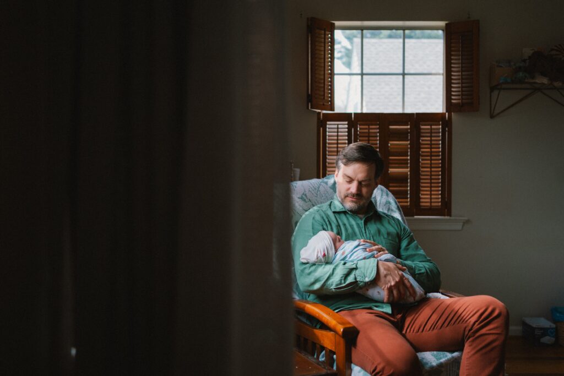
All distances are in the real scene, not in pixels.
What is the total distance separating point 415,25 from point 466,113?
74 centimetres

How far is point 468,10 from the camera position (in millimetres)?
3314

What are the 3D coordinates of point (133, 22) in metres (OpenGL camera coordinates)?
(-0.17, 0.19, -0.54)

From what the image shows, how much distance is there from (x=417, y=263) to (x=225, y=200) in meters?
1.63

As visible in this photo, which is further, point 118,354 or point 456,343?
point 456,343

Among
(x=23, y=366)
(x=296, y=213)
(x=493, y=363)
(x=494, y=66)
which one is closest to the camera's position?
(x=23, y=366)

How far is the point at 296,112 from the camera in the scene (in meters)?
3.32

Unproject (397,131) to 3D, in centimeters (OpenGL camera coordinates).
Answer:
(83, 40, -336)

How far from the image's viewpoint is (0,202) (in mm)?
516

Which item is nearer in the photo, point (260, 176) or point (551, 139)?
point (260, 176)

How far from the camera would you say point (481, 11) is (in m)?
3.31

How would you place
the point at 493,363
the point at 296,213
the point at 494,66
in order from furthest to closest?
the point at 494,66
the point at 296,213
the point at 493,363

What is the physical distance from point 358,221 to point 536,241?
6.37 feet

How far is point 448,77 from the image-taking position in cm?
332

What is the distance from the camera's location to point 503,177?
133 inches

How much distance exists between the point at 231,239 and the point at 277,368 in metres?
0.15

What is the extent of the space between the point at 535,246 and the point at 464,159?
2.67 ft

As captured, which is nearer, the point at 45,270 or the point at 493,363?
the point at 45,270

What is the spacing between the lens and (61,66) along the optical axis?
530 millimetres

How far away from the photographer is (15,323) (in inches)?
20.4

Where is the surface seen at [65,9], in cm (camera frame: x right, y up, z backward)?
(-24, 20, -53)

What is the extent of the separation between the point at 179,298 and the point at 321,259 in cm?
139

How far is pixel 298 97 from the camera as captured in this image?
332 cm
